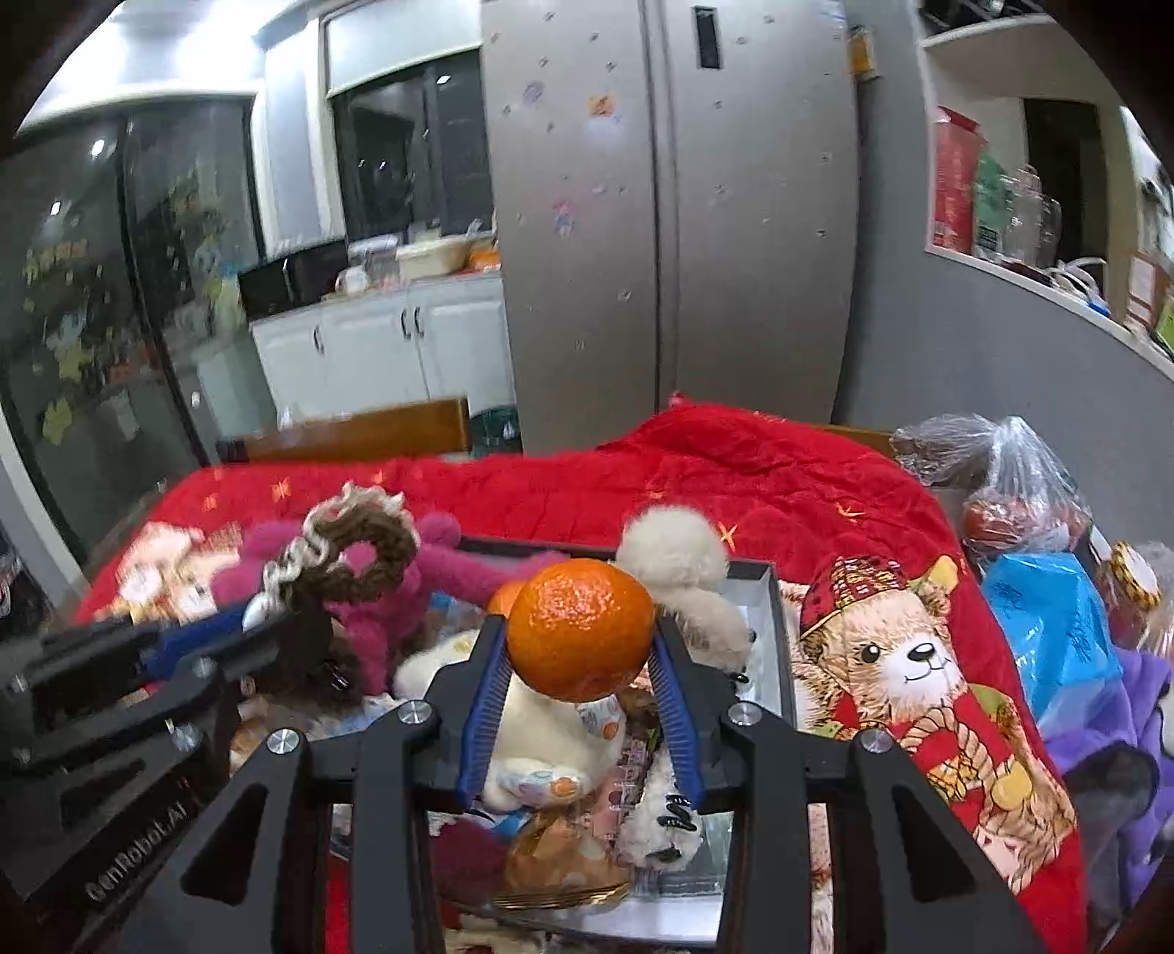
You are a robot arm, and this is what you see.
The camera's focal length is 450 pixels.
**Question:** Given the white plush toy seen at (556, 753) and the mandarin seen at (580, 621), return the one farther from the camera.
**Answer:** The white plush toy.

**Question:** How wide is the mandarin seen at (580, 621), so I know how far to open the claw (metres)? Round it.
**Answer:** 0.04 metres.

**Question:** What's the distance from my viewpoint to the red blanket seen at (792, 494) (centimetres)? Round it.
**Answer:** 35 centimetres.

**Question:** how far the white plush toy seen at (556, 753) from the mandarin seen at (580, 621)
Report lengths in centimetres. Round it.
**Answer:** 10 centimetres.

